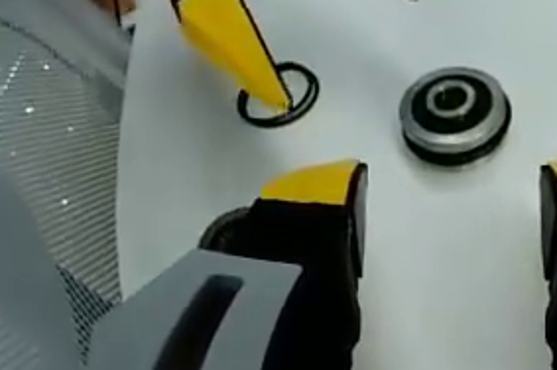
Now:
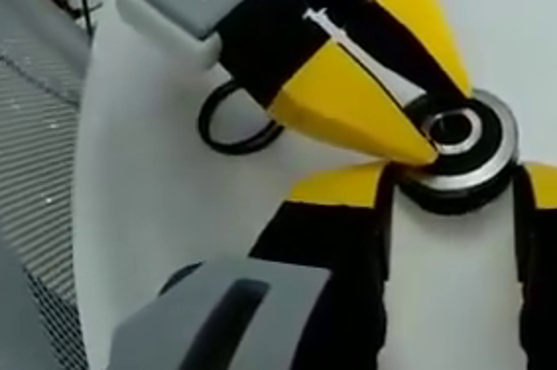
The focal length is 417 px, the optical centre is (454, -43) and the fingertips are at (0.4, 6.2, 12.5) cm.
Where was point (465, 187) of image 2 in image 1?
[460, 143]
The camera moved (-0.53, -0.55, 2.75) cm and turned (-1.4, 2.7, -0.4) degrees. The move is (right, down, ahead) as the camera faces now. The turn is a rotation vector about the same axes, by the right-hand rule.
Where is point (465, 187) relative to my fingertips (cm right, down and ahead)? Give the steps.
Match in image 1: (460, 143)
Lens distortion: too large to triangulate
Estimated depth ≈ 10.4 cm
Right of the camera ≈ 0.3 cm
Down from the camera ≈ 6.4 cm
Offset = (right, down, depth) − fingertips = (0.3, 6.4, 10.4) − (0.4, 6.2, 12.5) = (-0.1, 0.2, -2.1) cm
Would the fingertips close on that exact spot? yes
